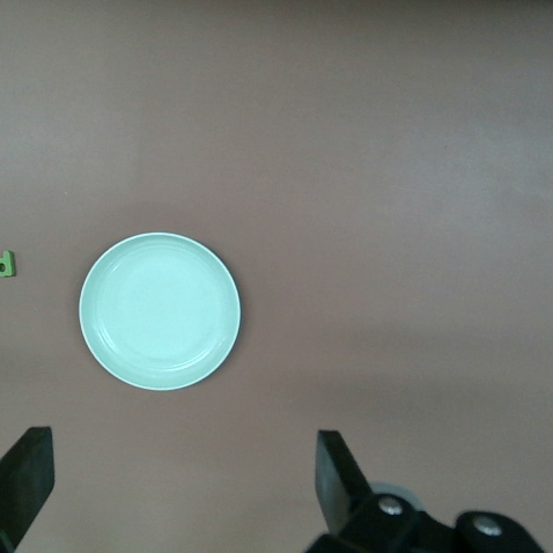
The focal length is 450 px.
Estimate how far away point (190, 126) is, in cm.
54.5
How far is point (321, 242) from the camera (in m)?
0.563
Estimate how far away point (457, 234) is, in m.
0.560
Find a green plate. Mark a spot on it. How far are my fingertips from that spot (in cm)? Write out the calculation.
Where the fingertips would meet: pixel (188, 440), depth: about 16.4 cm
Green plate: pixel (160, 311), depth: about 57.3 cm
Forward = object depth - fingertip depth = 57.3 - 16.4 = 40.9 cm
Right of the fingertips: about -6.3 cm
Down from the fingertips: about -1.6 cm
Total distance = sqrt(forward^2 + right^2 + down^2) = sqrt(40.9^2 + (-6.3)^2 + (-1.6)^2) = 41.4 cm
